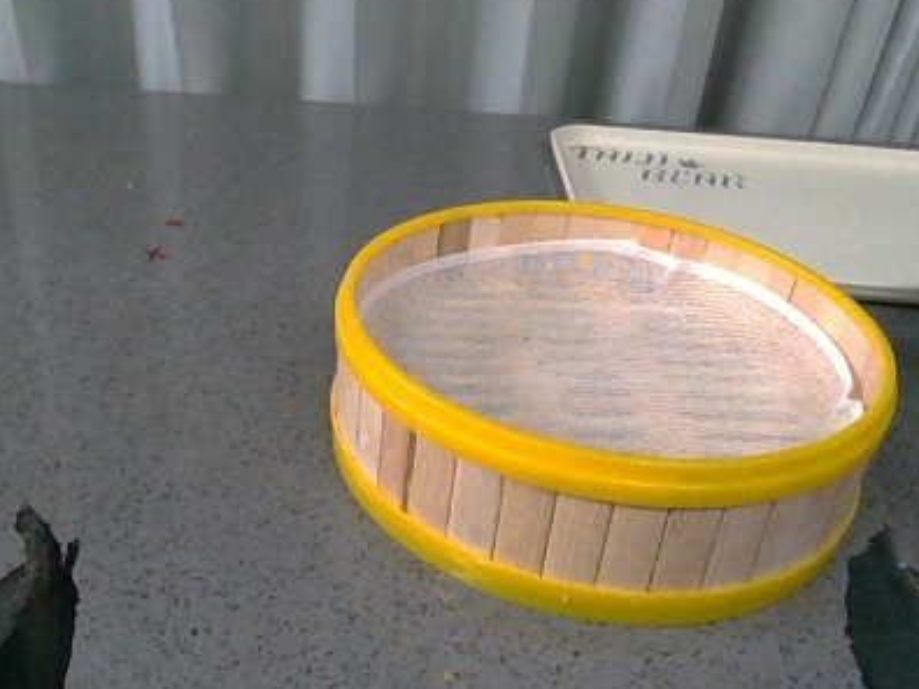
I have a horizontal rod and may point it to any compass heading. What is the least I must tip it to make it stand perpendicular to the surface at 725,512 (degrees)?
around 5°
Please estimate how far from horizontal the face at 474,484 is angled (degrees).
around 89°
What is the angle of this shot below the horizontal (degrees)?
around 29°
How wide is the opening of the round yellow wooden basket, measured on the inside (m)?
around 0.213 metres
